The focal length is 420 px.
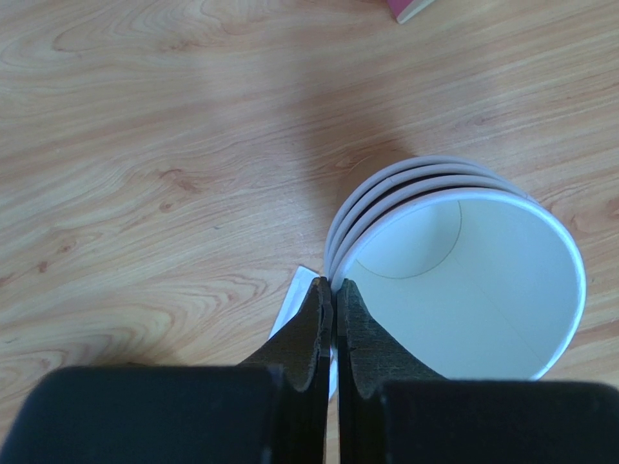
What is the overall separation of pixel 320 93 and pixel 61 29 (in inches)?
5.84

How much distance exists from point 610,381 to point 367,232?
306mm

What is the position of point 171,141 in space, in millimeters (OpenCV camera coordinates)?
(-84, -55, 261)

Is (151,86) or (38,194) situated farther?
(38,194)

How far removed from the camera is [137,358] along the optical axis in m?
0.313

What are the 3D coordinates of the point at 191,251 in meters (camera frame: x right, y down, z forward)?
(-0.078, 0.013, 0.284)

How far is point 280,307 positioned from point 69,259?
0.473 feet

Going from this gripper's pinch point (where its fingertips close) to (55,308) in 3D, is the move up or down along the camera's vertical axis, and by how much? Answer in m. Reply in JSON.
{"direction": "down", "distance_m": 0.033}

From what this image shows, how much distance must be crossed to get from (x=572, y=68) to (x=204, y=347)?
0.991 ft

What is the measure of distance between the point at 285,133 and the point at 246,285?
10.6 cm

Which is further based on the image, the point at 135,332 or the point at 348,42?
the point at 135,332

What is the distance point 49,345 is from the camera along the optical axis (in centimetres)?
31.2

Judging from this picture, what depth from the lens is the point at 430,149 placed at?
256mm

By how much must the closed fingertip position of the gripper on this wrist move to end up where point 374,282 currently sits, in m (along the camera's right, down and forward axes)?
(0.023, 0.005, 0.059)

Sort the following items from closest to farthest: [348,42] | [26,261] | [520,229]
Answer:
[520,229], [348,42], [26,261]

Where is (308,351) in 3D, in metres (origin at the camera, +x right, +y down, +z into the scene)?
(0.000, 0.024, 0.083)

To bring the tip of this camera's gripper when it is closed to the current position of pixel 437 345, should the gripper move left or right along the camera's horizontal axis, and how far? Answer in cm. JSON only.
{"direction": "right", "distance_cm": 4.4}

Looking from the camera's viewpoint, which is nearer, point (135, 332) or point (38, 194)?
point (38, 194)

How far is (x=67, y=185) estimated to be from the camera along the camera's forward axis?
0.894 ft

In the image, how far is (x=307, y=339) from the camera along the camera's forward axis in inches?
3.52

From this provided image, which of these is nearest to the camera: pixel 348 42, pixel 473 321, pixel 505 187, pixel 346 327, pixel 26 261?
pixel 346 327

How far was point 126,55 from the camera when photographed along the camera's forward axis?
9.67 inches

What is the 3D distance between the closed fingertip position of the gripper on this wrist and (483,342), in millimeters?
68

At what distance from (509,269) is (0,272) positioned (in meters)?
0.317

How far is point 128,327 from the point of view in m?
0.305

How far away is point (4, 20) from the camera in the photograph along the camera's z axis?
0.243 metres

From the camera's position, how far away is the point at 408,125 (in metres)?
0.252
